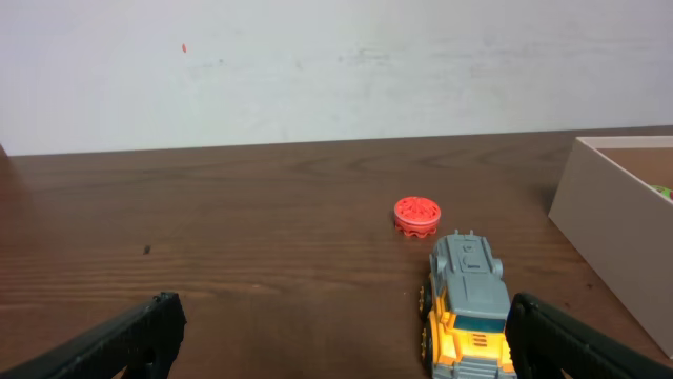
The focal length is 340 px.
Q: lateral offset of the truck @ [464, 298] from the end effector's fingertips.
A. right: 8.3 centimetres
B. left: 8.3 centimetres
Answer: A.
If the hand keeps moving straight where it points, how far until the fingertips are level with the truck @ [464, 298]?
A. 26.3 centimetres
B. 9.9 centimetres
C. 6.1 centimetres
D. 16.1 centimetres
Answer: B.
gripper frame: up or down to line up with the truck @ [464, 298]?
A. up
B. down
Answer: B.
